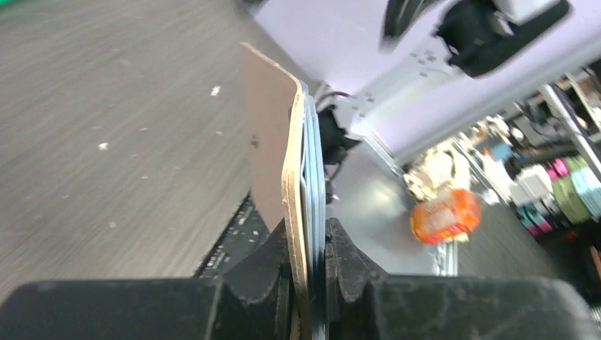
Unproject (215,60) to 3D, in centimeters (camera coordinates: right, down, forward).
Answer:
(-16.0, -20.7, 67.6)

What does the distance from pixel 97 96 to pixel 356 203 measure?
51.1 centimetres

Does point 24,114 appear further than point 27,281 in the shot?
Yes

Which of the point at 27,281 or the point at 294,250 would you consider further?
the point at 27,281

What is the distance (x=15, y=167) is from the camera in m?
0.38

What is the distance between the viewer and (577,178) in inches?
157.58

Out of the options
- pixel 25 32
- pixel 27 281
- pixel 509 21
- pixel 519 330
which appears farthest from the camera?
pixel 25 32

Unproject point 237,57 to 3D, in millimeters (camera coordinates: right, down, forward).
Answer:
(-127, -229, 725)

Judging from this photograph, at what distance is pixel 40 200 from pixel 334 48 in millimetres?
662

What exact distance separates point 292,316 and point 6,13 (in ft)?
1.85

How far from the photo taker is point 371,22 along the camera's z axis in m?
0.78

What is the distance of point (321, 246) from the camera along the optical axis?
11.0cm

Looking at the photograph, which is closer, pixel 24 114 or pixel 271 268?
pixel 271 268

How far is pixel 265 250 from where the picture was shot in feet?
0.33

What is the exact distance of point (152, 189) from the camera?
47.5 centimetres

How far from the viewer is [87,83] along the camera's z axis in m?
0.48

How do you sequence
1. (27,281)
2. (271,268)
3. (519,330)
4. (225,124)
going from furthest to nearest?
(225,124), (27,281), (271,268), (519,330)

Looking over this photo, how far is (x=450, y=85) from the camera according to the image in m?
0.81

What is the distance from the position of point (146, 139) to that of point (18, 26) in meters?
0.20

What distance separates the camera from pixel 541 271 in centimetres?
409.9

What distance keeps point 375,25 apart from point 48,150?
65.4 centimetres

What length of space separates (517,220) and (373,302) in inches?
203.04

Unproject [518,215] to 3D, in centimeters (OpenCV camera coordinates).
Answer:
(279.3, 57.9, 436.3)
